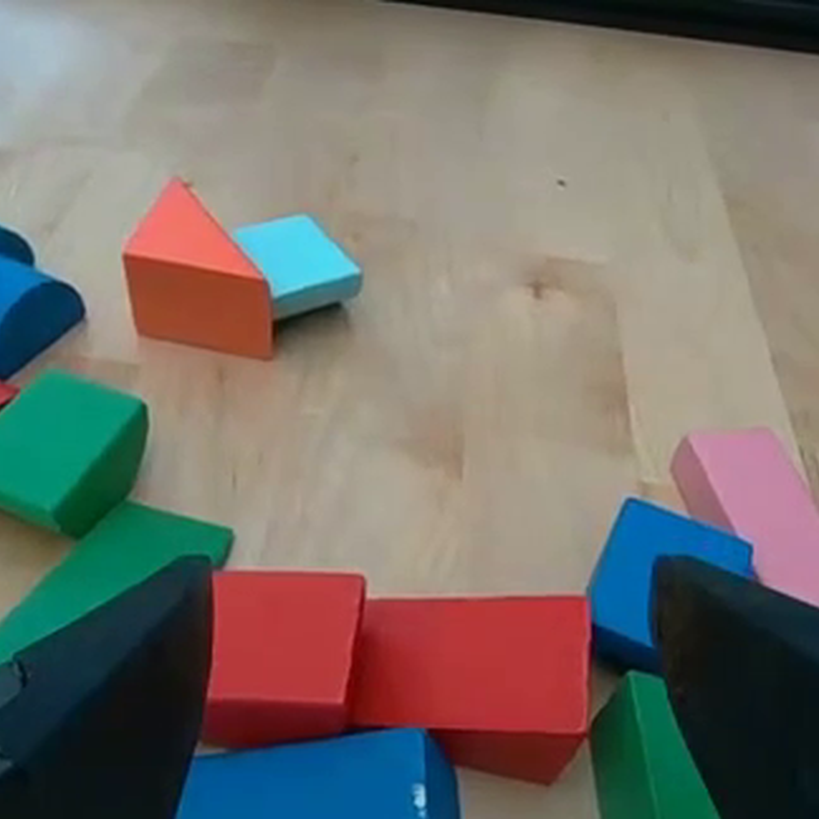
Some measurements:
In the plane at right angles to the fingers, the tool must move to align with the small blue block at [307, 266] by 2 cm left and 3 cm up.
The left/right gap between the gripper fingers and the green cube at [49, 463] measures 8 cm left.
